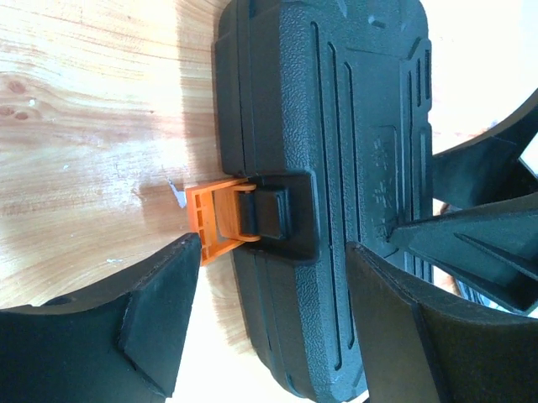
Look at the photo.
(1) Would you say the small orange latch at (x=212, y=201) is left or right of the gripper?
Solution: For the small orange latch at (x=212, y=201), it's left.
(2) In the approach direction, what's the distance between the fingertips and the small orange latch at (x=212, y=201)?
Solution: Approx. 2.9cm.
